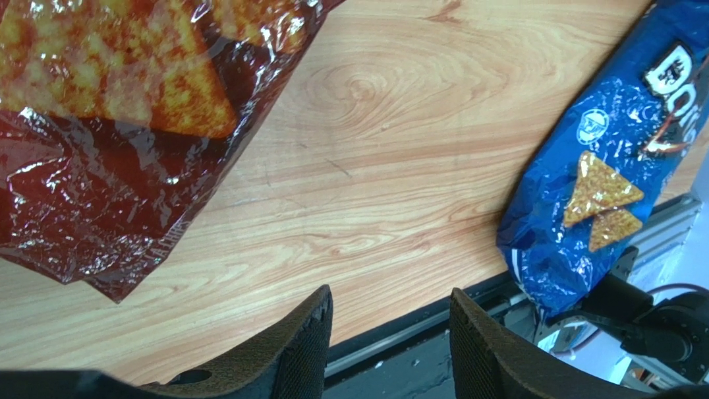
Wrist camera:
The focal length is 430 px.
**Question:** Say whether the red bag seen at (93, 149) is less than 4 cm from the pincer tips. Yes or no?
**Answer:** no

